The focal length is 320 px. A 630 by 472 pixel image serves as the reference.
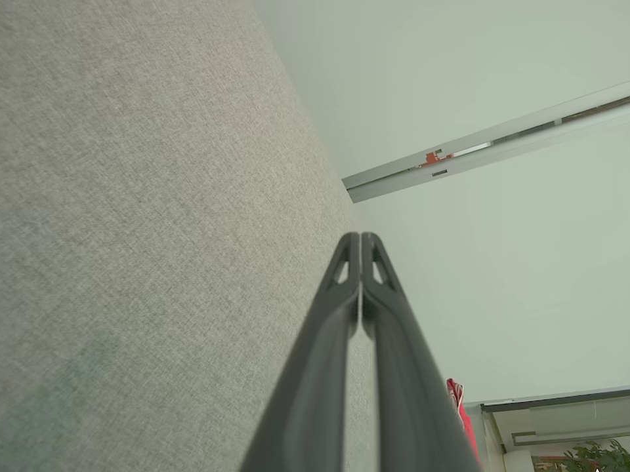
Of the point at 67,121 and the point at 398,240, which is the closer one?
the point at 67,121

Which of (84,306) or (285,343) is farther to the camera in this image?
(285,343)

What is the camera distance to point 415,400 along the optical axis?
56 millimetres

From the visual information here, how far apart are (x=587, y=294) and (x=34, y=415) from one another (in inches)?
42.99

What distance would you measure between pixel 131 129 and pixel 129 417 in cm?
14.4

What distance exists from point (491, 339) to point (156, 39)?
1.118m

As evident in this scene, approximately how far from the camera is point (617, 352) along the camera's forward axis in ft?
2.914

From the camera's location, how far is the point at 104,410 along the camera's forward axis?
14.4 cm

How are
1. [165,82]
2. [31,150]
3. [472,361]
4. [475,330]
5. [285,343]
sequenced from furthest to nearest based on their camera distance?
1. [472,361]
2. [475,330]
3. [285,343]
4. [165,82]
5. [31,150]

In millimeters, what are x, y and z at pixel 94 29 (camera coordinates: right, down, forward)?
(-120, -112, 176)

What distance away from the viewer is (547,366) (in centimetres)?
98.8

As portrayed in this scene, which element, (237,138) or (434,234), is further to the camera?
(434,234)

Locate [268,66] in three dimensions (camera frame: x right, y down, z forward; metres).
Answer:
(-0.050, -0.181, 0.338)

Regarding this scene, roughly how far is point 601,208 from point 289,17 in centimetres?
80.9

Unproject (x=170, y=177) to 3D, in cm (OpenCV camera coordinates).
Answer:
(-8.4, -3.5, 19.3)

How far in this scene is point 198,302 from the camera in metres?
0.191

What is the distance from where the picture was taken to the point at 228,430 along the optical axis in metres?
0.190

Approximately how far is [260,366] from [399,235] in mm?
681

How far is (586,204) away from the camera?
66.5 centimetres

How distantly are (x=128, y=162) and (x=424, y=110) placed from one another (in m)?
0.622

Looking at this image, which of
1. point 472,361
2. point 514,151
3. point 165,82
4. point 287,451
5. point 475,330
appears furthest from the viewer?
point 472,361

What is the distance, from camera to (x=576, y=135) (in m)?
0.594

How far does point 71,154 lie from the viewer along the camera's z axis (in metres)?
0.152
